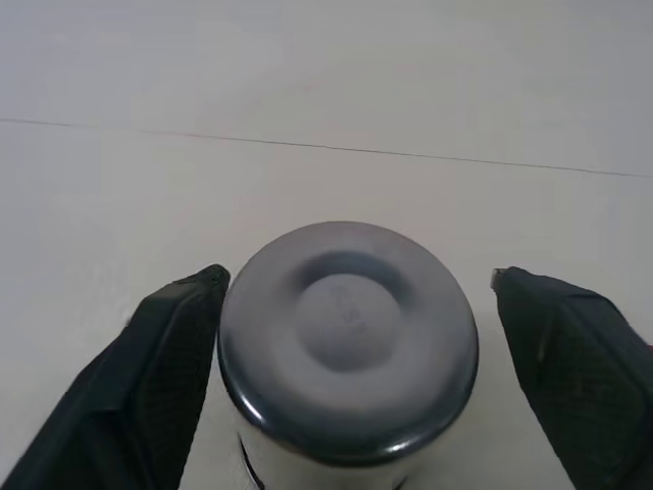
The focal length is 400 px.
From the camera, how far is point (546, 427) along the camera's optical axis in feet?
0.240

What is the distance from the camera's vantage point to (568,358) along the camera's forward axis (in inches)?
2.67

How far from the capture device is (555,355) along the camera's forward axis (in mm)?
71

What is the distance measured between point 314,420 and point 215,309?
31 mm

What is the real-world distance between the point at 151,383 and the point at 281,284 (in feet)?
0.093

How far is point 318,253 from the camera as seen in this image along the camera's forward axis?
0.080 metres

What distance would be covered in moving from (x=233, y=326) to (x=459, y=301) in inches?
1.73

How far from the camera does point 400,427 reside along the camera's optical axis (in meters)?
0.062

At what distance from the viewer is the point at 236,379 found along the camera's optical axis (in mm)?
69

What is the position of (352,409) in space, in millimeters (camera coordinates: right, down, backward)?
(4, 26, -64)

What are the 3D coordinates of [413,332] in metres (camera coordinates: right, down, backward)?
(0.015, 0.015, -0.072)

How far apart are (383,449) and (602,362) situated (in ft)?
0.119

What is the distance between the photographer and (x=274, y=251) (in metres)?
0.081

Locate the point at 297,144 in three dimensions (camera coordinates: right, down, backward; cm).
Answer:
(-1.4, -4.8, -19.1)

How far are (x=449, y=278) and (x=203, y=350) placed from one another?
0.050m

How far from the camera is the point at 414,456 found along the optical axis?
6.3 cm

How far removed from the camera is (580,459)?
6.7 centimetres
